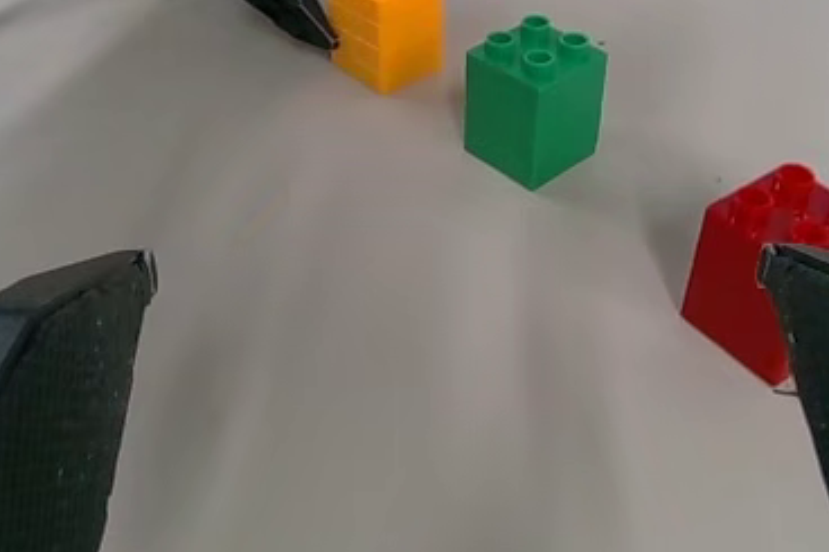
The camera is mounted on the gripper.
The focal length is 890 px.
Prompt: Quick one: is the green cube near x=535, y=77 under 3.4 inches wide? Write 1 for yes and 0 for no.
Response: 1

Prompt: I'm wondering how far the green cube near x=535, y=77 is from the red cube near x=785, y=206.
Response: ~3.2 inches

